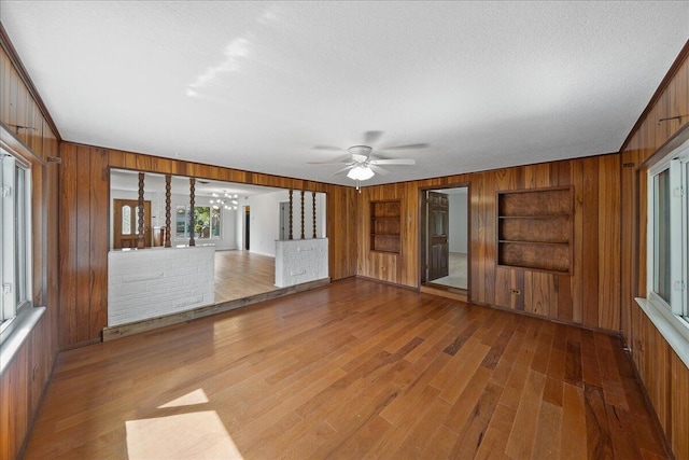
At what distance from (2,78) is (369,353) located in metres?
3.17

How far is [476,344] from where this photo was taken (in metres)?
2.95

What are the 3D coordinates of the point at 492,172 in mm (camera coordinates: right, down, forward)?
(2400, -925, 4215)

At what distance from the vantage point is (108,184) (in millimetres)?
3117

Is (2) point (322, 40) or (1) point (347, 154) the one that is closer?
(2) point (322, 40)

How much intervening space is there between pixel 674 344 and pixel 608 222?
2.40m

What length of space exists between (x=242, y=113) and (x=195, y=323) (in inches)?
116

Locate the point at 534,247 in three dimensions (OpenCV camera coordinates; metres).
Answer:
(3.00, 0.27, 4.11)

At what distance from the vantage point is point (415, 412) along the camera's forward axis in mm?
1904

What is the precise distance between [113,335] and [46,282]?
46.3 inches

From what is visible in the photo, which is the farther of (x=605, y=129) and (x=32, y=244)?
(x=605, y=129)

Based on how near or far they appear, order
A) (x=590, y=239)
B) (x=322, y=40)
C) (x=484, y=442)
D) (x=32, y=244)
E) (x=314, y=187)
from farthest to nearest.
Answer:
(x=314, y=187), (x=590, y=239), (x=32, y=244), (x=484, y=442), (x=322, y=40)

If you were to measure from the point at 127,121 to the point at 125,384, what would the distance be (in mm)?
2271

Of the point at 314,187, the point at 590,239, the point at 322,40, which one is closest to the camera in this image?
the point at 322,40

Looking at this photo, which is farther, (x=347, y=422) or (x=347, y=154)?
(x=347, y=154)

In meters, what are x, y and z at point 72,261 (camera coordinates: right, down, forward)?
(-3.01, 0.35, 2.88)

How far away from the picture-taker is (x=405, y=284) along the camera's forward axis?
5488 millimetres

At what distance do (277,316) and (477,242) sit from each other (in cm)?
347

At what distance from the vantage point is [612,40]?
127cm

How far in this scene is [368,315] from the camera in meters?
3.86

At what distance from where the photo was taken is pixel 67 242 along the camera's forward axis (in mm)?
2836

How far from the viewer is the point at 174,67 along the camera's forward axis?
4.93 ft

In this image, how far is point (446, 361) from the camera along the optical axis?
2.58m
